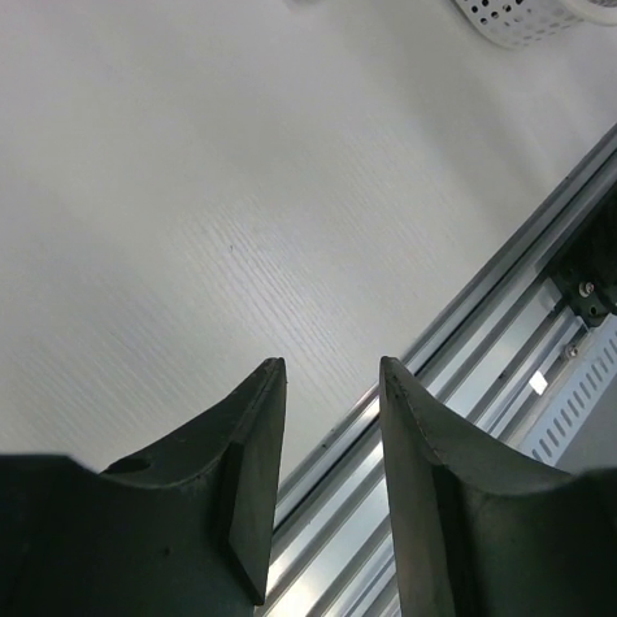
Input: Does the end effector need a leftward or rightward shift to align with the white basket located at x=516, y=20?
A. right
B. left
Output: A.
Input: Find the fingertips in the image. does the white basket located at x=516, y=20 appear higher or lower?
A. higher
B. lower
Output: A.
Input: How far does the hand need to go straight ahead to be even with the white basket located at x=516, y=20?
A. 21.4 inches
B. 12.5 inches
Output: B.
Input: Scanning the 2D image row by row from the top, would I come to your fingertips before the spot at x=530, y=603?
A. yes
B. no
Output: A.
